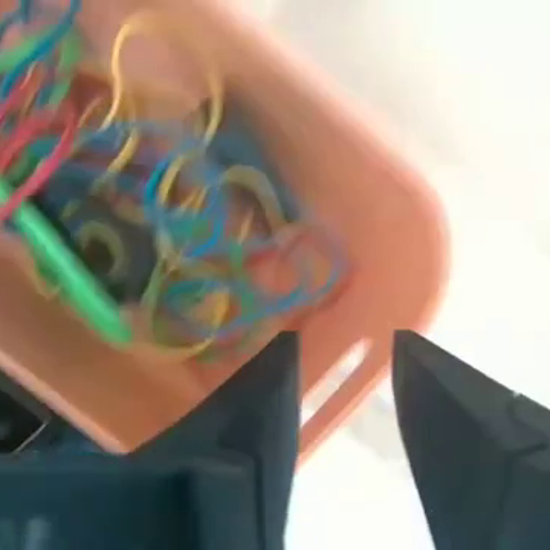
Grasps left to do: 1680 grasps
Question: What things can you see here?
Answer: I can see an orange container, tangled bands in several colours, a long green object, some dark items and two dark gripper fingers.

Question: how far is the hand from the bin at (396, 229) at the finger tips
Answer: 73 mm.

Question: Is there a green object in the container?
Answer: Yes, a long green object lies in it.

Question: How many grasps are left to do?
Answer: There are 1680 grasps left to do.

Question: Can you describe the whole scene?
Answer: The view is blurry and looks down at an orange plastic container holding a tangle of colourful bands and a green stick-like object. Two dark gripper fingers reach in from the bottom. The surface beyond the container is pale and brightly lit.

